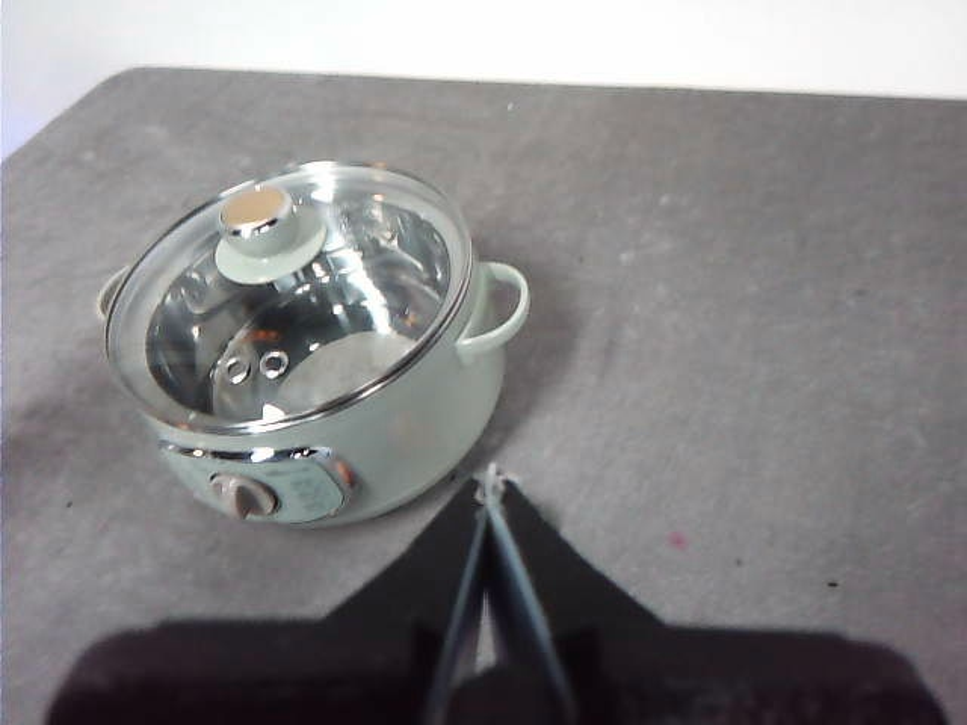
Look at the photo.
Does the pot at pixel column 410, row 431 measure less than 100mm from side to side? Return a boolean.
false

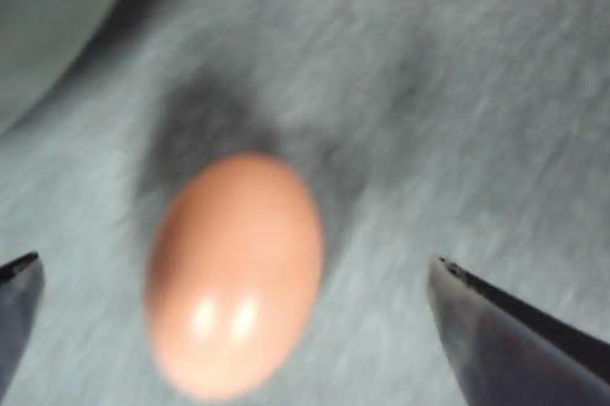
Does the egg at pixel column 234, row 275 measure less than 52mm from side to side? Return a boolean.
true

